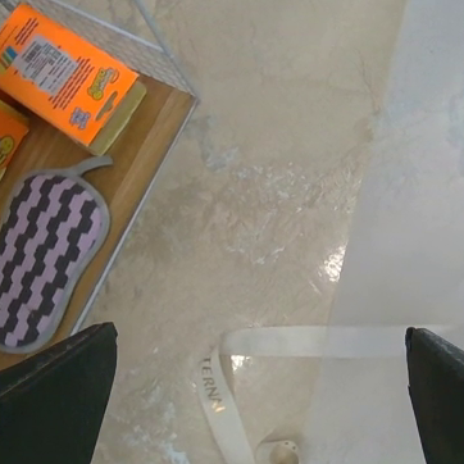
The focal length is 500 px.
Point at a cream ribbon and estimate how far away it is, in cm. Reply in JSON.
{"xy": [226, 424], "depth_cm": 39.9}
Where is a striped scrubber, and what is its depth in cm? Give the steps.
Pixel: (35, 258)
Edges: (0, 227), (84, 269)
Size in pixels = √((84 - 0)² + (269 - 227)²) = 94 px
Actual size ≈ 7.9 cm
Distance = focal length · actual size / size in pixels = 500 · 7.9 / 94 = 42.0 cm
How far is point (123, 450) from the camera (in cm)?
40.8
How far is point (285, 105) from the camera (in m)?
0.437
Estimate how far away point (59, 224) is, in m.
0.406
